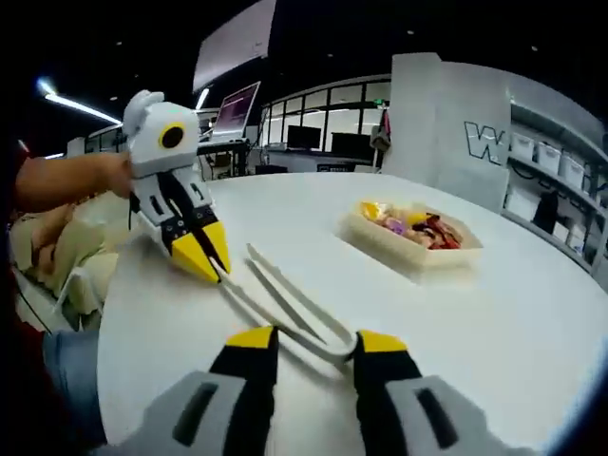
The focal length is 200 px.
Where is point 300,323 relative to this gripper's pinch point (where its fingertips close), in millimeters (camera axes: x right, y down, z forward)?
(-21, 4, 5)

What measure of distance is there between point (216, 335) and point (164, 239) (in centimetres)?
8.9

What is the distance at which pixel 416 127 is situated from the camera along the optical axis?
1.983 metres

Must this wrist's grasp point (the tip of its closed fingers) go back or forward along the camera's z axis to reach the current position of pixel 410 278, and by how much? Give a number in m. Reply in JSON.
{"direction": "forward", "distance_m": 0.060}

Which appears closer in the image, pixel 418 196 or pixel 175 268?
pixel 175 268

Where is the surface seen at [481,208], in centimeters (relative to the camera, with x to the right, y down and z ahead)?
(77.2, -14.4, 67.3)

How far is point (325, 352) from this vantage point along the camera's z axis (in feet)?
0.318

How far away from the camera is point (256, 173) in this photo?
2609 mm

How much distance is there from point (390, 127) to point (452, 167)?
967 millimetres

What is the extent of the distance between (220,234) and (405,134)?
8.818ft

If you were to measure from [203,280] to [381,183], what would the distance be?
28.36 inches

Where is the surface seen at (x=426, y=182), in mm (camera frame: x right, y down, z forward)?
(1399, -710, 2137)

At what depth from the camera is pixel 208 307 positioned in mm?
131

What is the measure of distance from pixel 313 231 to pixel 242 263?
11.3cm

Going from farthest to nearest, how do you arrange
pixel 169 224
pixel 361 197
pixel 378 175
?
pixel 378 175
pixel 361 197
pixel 169 224

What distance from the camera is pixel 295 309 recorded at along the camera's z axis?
0.143 m

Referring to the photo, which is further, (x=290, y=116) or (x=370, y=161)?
(x=290, y=116)

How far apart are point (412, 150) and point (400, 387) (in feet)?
8.799

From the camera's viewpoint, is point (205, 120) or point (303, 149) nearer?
point (303, 149)

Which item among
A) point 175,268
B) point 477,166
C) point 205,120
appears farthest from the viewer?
point 205,120

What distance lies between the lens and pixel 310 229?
0.276 m

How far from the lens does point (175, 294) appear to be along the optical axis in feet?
0.442

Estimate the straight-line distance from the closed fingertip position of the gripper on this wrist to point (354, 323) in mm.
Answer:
20

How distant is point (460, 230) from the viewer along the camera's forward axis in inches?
10.78

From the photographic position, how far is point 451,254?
0.603ft

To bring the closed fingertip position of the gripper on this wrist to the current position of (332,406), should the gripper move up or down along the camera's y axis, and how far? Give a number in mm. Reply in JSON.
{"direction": "down", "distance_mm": 32}

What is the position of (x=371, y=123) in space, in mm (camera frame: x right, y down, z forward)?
(1067, -2147, 3107)
